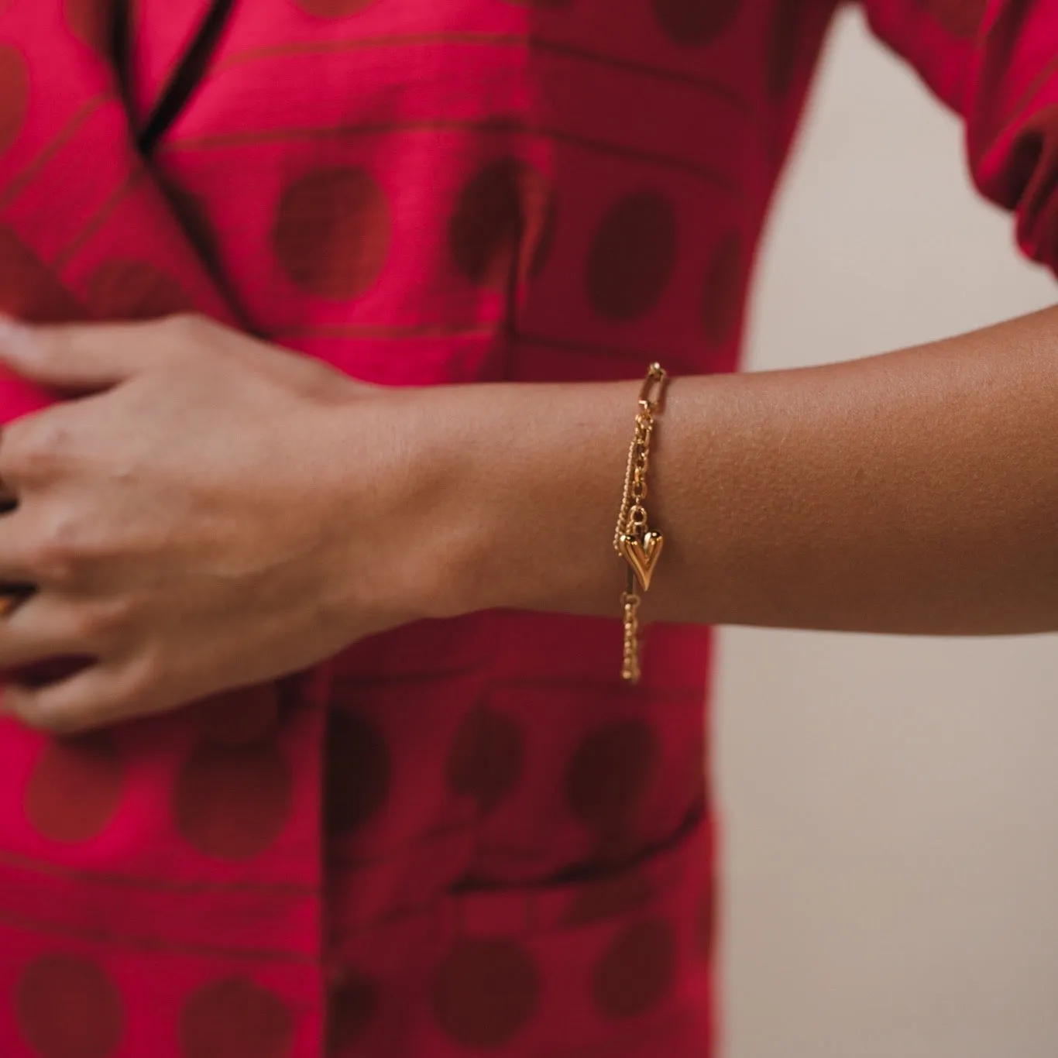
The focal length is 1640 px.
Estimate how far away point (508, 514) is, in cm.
39.7
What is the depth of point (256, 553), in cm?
41.0
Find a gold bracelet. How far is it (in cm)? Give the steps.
Location: (636, 516)
Endpoints: (630, 681), (652, 364)
Span in the image = √((652 - 630)² + (681 - 364)²) = 318 px
Real span ≈ 7.6 cm
Distance = focal length · real span / span in the image = 1640 · 7.6 / 318 = 39.2 cm
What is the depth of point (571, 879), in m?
0.487
